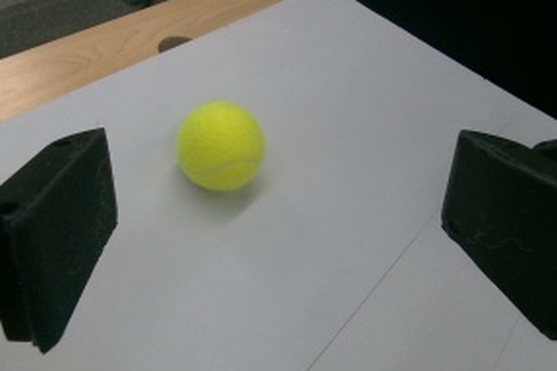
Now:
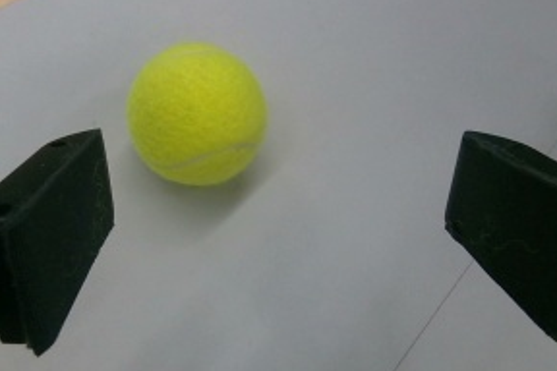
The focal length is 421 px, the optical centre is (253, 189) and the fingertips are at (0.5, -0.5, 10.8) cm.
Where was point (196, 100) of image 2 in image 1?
[224, 131]
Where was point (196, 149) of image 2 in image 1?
[222, 160]
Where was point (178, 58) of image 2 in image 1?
[212, 109]
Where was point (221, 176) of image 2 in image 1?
[237, 182]
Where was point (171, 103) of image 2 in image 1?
[208, 132]
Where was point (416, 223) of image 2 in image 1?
[393, 228]
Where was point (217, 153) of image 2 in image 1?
[235, 163]
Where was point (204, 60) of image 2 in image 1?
[227, 109]
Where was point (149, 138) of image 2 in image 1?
[193, 154]
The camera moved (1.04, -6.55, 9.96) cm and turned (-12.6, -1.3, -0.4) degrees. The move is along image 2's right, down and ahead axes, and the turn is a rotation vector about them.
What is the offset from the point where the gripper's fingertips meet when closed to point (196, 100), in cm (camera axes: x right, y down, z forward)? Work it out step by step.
Same point in image 1: (224, 131)
Lens distortion: small
With the camera's turn undone = (224, 131) rotated by (12.6, 1.3, 0.4) degrees = (233, 32)
Disparity in y = 32 − 100 = -68 px
Pixels from centre = 32 − 189 = -157 px
Depth = (focal length × move down − pixels from centre × move ahead) ÷ disparity = (421 × (-6.55) − (-157) × 9.96) ÷ (-68) = (-2757.55 − (-1563.72)) ÷ (-68) = -1193.83 ÷ (-68) = 17.6 cm
Right of the camera = (x − centre x) × depth ÷ focal length = (196 − 253) × 17.6 ÷ 421 = -2.4 cm
Down from the camera = (y − centre y) × depth ÷ focal length = (100 − 189) × 17.6 ÷ 421 = -3.7 cm
From the fingertips = (right, down, depth) − fingertips = (-2.4, -3.7, 17.6) − (0.5, -0.5, 10.8) = (-2.9, -3.2, 6.8) cm
If I closed now, would that point be between the fingertips? no
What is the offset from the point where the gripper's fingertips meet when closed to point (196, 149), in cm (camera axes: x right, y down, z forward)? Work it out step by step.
Same point in image 1: (222, 160)
Lens distortion: small
With the camera's turn undone = (222, 160) rotated by (12.6, 1.3, 0.4) degrees = (231, 64)
Disparity in y = 64 − 149 = -85 px
Pixels from centre = 64 − 189 = -125 px
Depth = (focal length × move down − pixels from centre × move ahead) ÷ disparity = (421 × (-6.55) − (-125) × 9.96) ÷ (-85) = (-2757.55 − (-1245)) ÷ (-85) = -1512.55 ÷ (-85) = 17.8 cm
Right of the camera = (x − centre x) × depth ÷ focal length = (196 − 253) × 17.8 ÷ 421 = -2.4 cm
Down from the camera = (y − centre y) × depth ÷ focal length = (149 − 189) × 17.8 ÷ 421 = -1.7 cm
From the fingertips = (right, down, depth) − fingertips = (-2.4, -1.7, 17.8) − (0.5, -0.5, 10.8) = (-2.9, -1.2, 7.0) cm
If I closed now, would that point be between the fingertips? no
